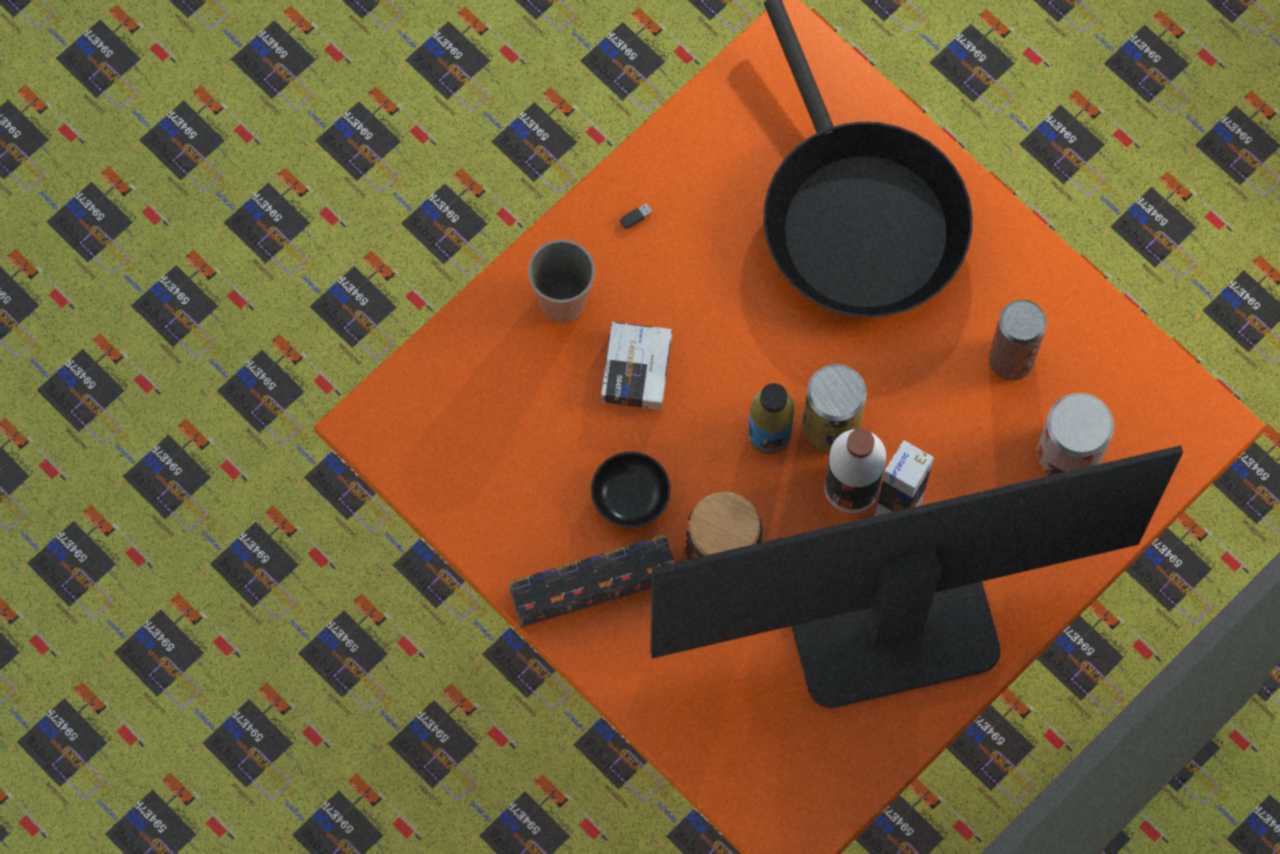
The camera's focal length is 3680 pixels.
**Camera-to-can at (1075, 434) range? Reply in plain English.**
The can at (1075, 434) has a depth from the camera of 4.07 metres.

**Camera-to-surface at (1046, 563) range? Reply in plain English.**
The surface at (1046, 563) has a depth from the camera of 4.03 metres.

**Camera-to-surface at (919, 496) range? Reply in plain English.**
The surface at (919, 496) has a depth from the camera of 4.08 metres.

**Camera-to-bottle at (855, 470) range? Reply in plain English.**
The bottle at (855, 470) has a depth from the camera of 4.03 metres.

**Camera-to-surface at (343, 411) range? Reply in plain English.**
The surface at (343, 411) has a depth from the camera of 4.19 metres.

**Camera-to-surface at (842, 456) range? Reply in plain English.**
The surface at (842, 456) has a depth from the camera of 4.03 metres.

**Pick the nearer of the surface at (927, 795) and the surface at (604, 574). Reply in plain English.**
Of the surface at (927, 795) and the surface at (604, 574), the one in front from the camera's view is the surface at (604, 574).

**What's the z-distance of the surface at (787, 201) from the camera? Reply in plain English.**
The range from the camera to the surface at (787, 201) is 4.26 metres.

